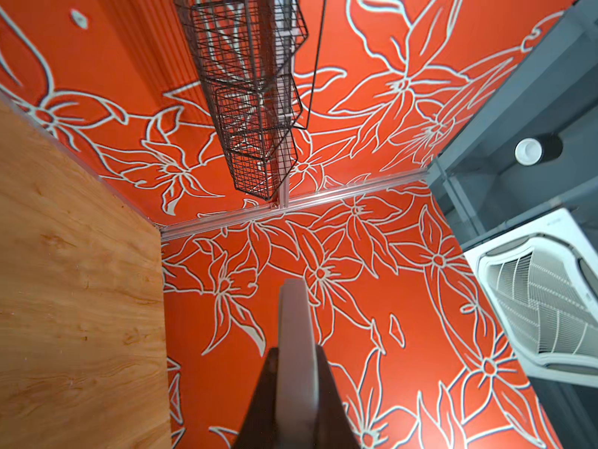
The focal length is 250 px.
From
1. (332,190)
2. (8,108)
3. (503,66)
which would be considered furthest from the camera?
(332,190)

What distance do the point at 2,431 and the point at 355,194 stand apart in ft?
2.889

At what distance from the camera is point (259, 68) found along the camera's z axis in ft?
1.323

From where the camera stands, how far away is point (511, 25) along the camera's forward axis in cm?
47.6

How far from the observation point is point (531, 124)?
233.9 cm

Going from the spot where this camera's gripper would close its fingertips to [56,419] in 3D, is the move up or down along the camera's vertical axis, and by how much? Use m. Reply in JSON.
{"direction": "down", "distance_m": 0.179}

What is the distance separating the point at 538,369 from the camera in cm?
193.0

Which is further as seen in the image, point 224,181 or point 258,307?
point 258,307

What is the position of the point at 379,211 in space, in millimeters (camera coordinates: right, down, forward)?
(280, -43, 893)

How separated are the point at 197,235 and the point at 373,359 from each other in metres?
0.641

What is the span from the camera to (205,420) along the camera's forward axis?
0.659m

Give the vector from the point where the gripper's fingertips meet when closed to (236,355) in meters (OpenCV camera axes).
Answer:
(-0.172, 0.295, 0.618)

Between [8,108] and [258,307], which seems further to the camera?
[258,307]

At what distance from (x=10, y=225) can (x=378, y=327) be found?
800 mm

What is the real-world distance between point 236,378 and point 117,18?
0.751 meters

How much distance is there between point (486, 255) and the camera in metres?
2.131

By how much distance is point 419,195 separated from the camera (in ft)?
3.033

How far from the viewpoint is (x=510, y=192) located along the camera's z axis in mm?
2649

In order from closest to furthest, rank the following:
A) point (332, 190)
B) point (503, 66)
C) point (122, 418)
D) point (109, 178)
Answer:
point (122, 418)
point (109, 178)
point (503, 66)
point (332, 190)

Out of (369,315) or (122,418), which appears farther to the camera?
(369,315)

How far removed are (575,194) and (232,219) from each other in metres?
2.027

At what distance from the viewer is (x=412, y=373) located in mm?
724

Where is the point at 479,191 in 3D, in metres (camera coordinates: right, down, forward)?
(1.903, -0.335, 2.729)

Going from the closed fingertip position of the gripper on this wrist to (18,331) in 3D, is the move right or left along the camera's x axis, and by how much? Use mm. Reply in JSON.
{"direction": "left", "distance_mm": 319}

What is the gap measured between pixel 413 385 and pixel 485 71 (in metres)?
0.752

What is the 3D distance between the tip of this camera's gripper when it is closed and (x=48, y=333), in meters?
0.401

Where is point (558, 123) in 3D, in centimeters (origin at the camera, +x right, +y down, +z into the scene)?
(215.2, -78.9, 215.0)
